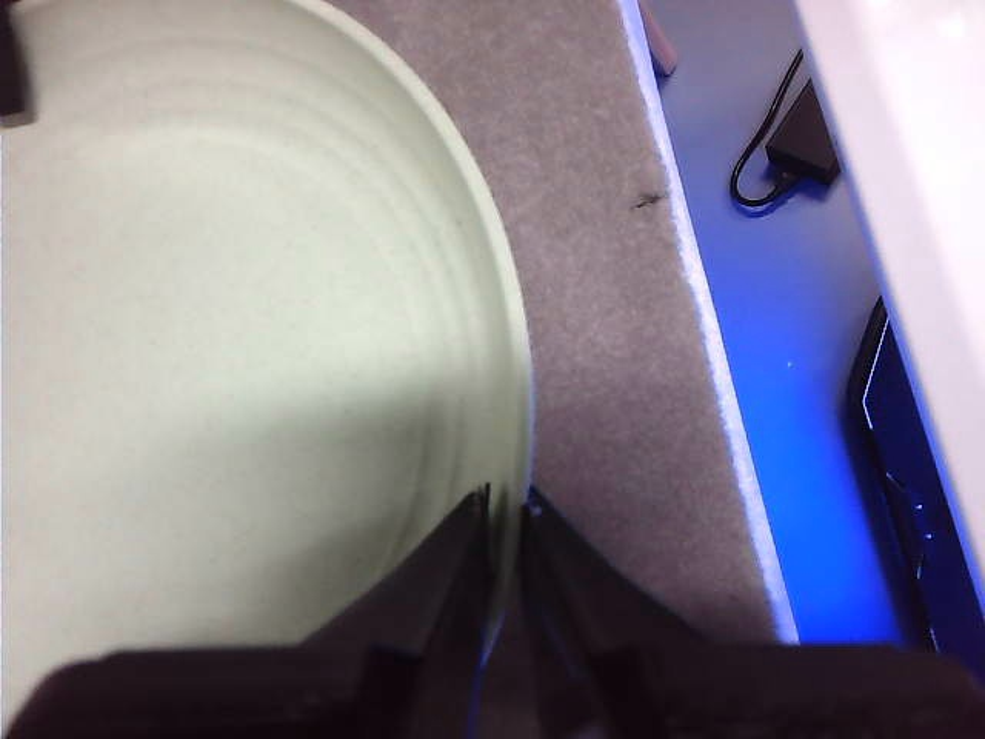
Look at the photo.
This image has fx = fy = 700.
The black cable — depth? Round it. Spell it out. one hundred four centimetres
